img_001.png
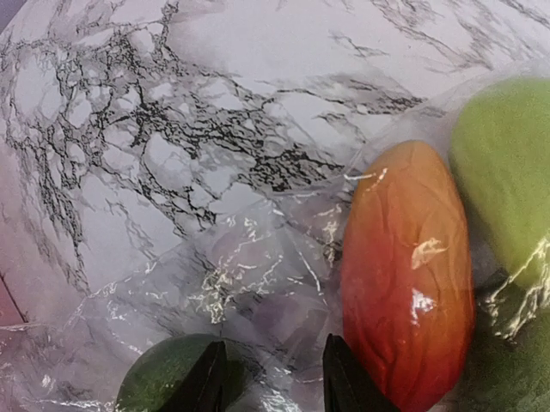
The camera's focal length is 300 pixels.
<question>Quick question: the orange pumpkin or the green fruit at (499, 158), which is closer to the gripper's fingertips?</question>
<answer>The orange pumpkin.</answer>
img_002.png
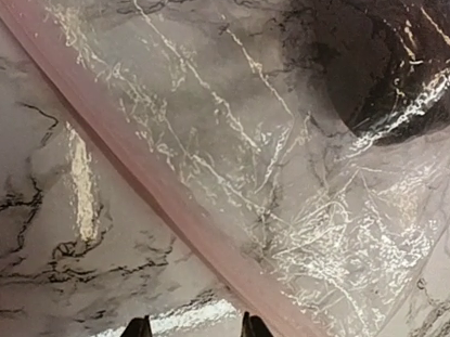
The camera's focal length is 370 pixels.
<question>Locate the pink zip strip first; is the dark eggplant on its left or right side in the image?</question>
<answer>Right.</answer>
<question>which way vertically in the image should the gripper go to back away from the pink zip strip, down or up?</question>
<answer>Down.</answer>
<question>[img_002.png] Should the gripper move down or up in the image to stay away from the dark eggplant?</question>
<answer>Down.</answer>
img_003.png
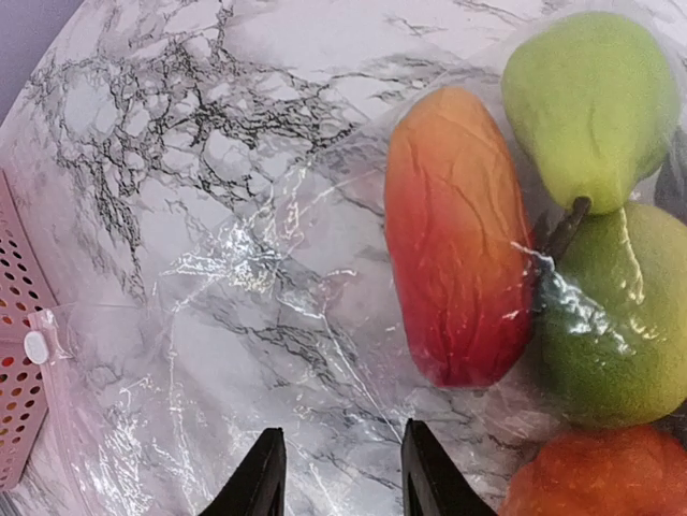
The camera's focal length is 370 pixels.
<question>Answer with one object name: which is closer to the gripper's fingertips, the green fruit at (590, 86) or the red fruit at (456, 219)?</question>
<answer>The red fruit.</answer>
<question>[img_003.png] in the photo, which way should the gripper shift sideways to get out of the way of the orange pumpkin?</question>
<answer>Left.</answer>
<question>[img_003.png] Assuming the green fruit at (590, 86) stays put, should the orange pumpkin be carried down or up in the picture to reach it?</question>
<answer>Up.</answer>
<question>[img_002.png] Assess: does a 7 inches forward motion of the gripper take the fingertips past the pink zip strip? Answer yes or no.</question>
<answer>Yes.</answer>
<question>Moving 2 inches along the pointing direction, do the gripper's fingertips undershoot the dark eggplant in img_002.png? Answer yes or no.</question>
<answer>Yes.</answer>
